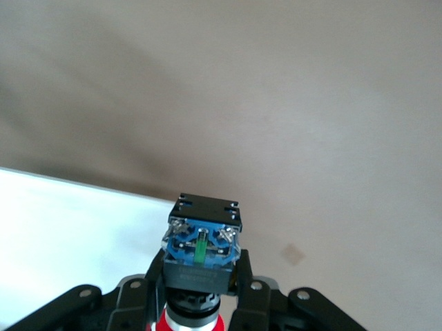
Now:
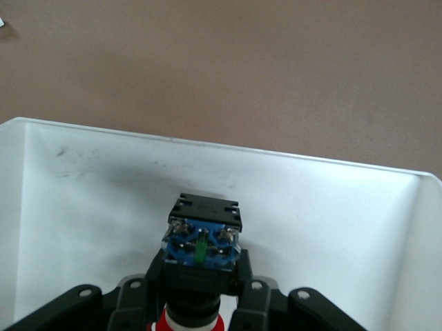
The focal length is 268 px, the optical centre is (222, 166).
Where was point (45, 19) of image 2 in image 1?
out of view
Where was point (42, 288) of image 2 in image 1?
out of view
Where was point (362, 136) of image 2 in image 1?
[230, 168]
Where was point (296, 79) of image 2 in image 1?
[181, 123]
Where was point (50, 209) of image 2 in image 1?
out of view
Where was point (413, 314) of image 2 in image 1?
hidden
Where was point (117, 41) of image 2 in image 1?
[50, 87]
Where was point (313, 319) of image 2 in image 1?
on the gripper
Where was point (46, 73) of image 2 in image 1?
out of view
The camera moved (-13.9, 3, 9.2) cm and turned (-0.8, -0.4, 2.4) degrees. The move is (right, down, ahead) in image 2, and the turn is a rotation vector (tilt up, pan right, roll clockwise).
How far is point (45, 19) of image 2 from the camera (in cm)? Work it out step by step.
Same point in image 1: out of view, so can't triangulate
Estimated depth ≈ 30.6 cm
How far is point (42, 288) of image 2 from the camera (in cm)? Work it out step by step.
Same point in image 1: out of view, so can't triangulate
Estimated depth ≈ 16.1 cm
